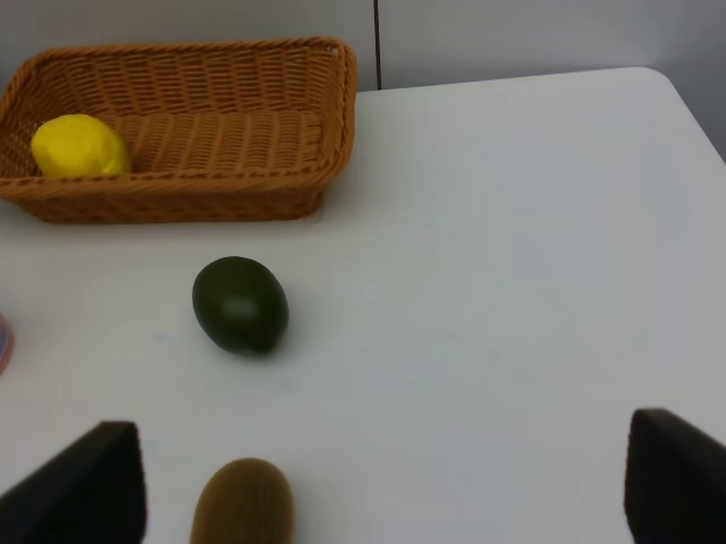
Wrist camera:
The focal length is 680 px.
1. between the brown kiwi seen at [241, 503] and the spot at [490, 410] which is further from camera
The spot at [490, 410].
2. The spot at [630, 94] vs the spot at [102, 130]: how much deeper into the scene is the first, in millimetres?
113 mm.
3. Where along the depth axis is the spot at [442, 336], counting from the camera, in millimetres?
469 mm.
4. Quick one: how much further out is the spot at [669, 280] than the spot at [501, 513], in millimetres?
111 mm.
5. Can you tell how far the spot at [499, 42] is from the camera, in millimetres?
691 mm.
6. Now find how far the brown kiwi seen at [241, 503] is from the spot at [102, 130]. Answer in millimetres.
337 mm.
